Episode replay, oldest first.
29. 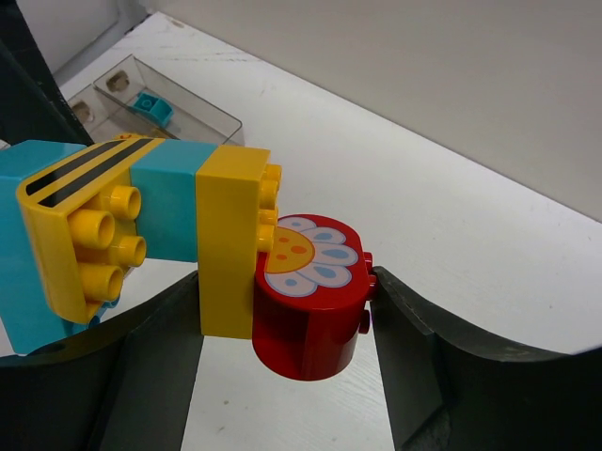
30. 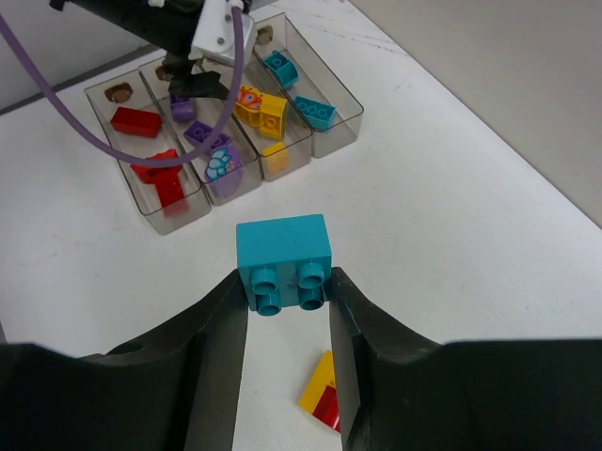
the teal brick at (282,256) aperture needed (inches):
1.2
